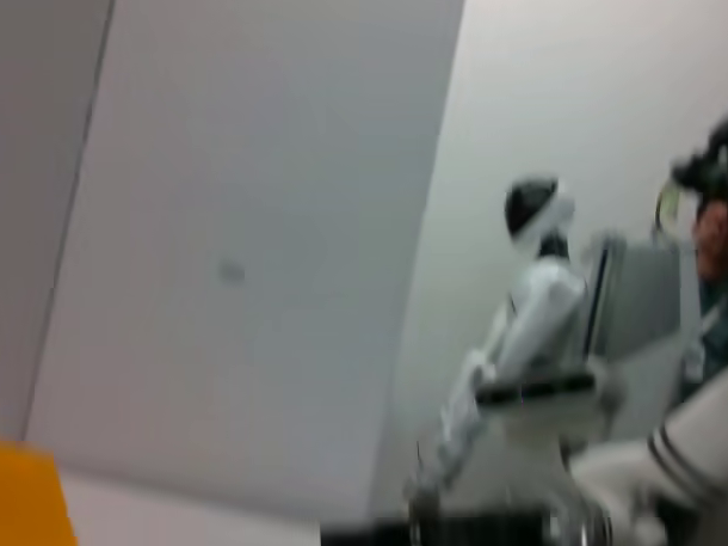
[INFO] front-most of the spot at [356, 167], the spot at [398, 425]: spot at [356, 167]
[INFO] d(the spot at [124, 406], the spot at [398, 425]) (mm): 1847
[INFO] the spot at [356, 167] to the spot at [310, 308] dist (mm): 170
